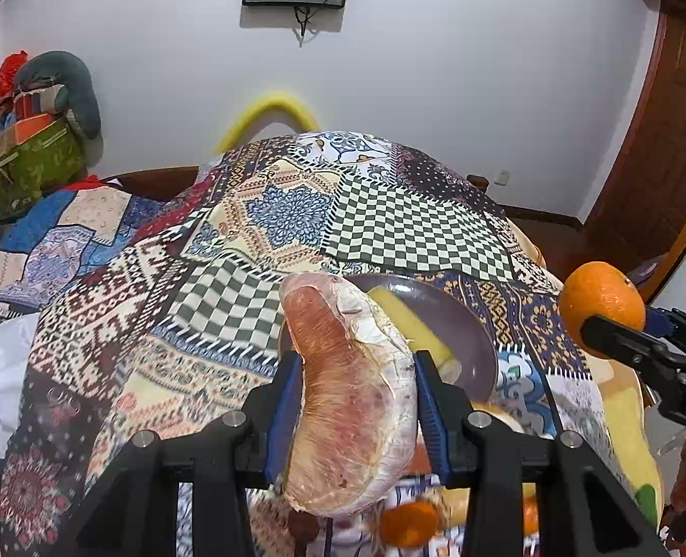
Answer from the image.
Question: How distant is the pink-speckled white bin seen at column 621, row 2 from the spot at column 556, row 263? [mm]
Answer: I can't answer that: there isn't a pink-speckled white bin in the photo.

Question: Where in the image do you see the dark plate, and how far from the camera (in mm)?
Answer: column 471, row 339, 278 millimetres

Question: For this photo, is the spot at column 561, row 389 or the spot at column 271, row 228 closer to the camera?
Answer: The spot at column 561, row 389.

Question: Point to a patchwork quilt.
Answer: column 281, row 216

